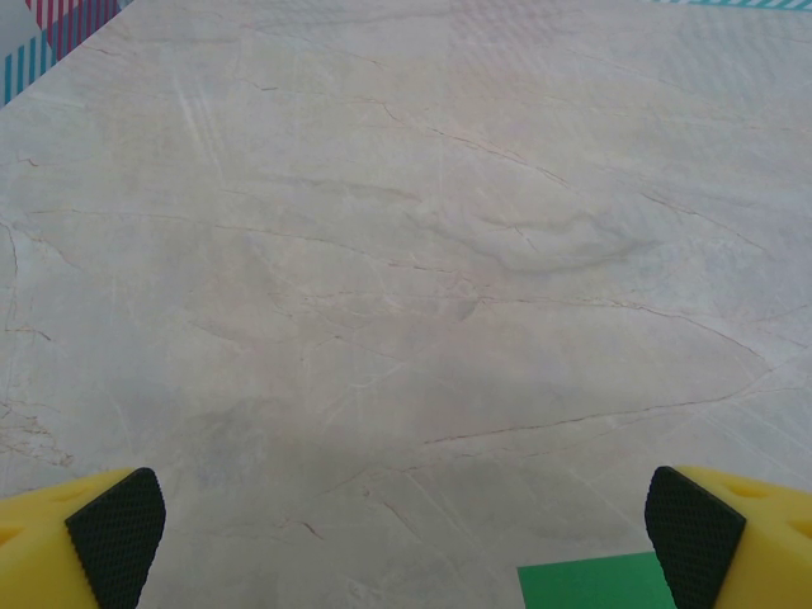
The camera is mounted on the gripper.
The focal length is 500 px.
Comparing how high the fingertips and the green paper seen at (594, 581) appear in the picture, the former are higher.
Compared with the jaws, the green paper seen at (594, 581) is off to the right.
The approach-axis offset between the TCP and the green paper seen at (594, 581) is 14 mm.
